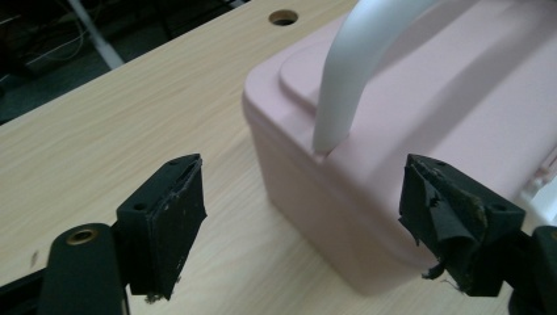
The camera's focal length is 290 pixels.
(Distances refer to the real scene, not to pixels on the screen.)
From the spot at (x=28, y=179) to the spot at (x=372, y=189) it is 385 millimetres.
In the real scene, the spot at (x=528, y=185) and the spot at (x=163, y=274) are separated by 189 millimetres, point to point.
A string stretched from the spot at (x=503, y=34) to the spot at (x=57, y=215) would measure 424 millimetres.
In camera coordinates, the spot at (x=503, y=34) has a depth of 188 millimetres.
